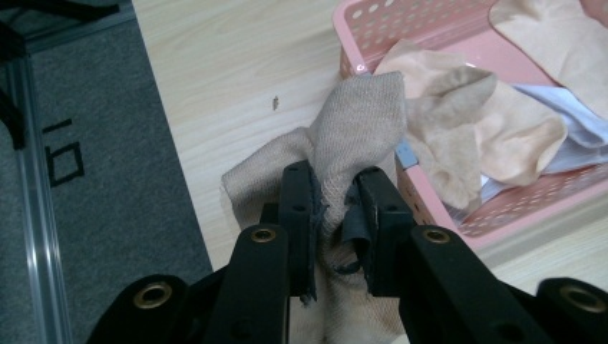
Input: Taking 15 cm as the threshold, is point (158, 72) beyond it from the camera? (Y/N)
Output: Y.
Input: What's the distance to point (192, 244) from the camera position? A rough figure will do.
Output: About 93 cm.
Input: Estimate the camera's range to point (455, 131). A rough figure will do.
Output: About 28 cm.
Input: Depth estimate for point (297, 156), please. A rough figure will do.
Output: About 13 cm.
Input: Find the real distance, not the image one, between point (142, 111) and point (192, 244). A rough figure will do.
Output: About 49 cm.
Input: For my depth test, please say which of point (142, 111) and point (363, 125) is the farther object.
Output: Point (142, 111).
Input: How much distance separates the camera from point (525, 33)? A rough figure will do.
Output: About 33 cm.
